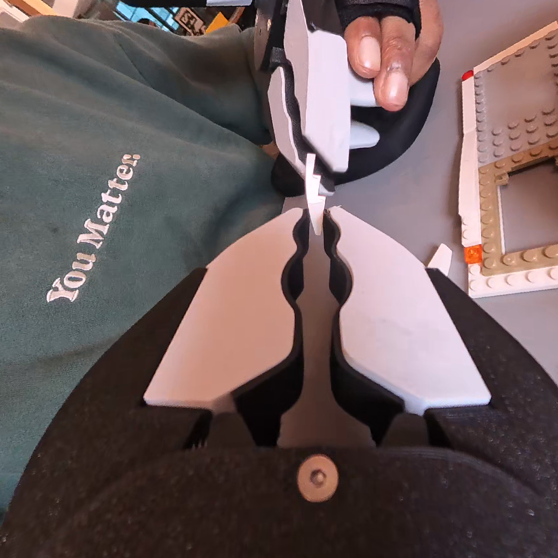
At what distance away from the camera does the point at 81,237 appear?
254 millimetres

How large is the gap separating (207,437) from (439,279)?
64 millimetres

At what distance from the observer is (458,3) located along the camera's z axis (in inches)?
10.00

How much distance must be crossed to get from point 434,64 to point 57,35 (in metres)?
0.323

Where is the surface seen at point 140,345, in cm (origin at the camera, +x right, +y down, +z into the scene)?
(-2.8, 1.3, 8.0)

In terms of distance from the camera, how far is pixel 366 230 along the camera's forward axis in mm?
107

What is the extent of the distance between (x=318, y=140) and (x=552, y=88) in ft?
0.434

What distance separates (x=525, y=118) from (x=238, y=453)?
0.200m

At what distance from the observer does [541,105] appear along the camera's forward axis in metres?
0.154

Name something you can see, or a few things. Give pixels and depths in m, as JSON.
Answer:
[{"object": "grey table", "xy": [510, 7], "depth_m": 0.205}]

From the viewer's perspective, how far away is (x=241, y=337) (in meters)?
0.079

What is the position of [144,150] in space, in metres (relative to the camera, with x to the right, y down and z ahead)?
(-0.108, -0.109, 0.288)

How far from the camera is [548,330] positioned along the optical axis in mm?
126

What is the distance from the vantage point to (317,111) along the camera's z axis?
0.131 metres

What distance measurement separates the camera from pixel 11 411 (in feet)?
0.718
